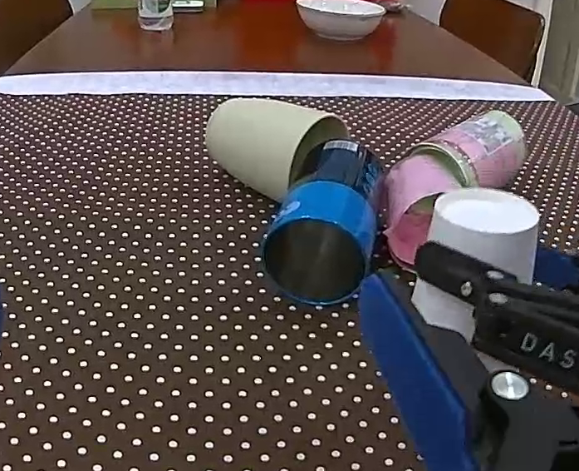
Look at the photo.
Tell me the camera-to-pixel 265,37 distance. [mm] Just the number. 846
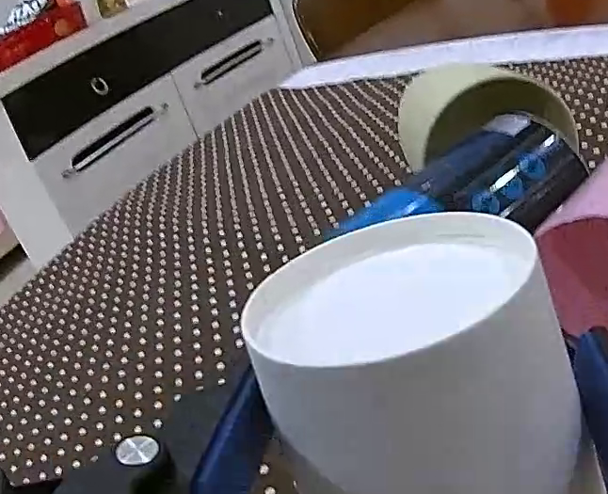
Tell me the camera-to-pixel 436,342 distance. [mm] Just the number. 76
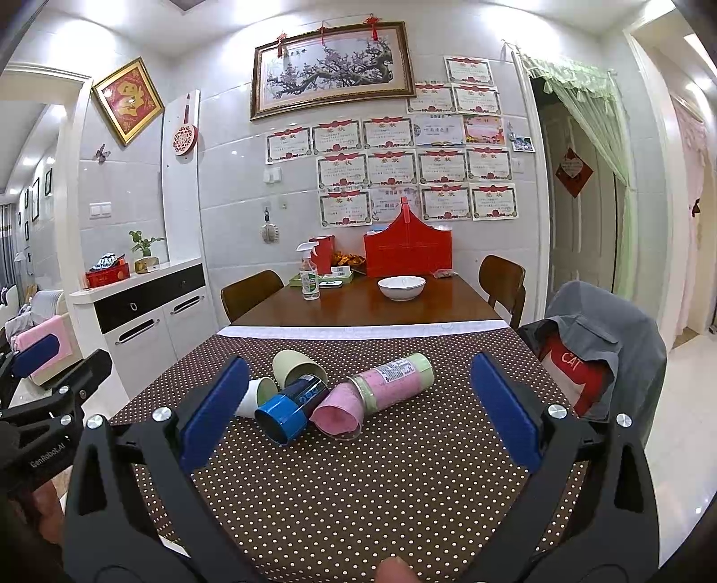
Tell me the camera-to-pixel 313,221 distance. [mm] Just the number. 1497
